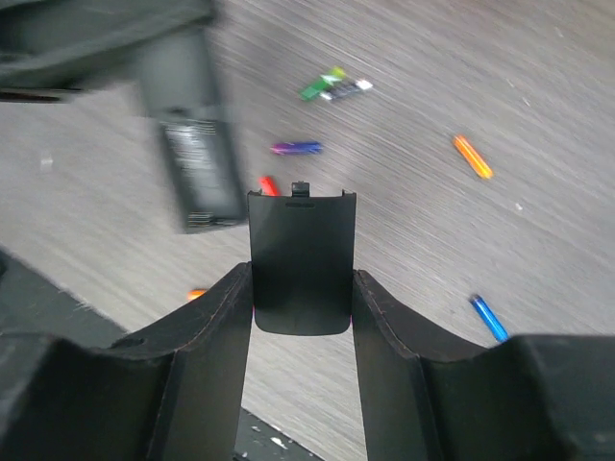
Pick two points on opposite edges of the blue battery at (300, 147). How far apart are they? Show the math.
Physical span ≈ 4.4 cm
Endpoints: (271, 149), (321, 147)
Span in the image = sqrt((321 - 271)^2 + (149 - 147)^2) = 50 px
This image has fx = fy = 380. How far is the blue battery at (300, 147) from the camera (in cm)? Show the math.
Depth = focal length * physical span / span in the image = 380 * 4.4 / 50 = 33.4 cm
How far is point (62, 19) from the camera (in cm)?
13.8
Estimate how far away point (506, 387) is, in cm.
4.0
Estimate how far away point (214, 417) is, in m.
0.089
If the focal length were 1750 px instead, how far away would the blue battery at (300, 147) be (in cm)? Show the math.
Depth = focal length * physical span / span in the image = 1750 * 4.4 / 50 = 154.0 cm
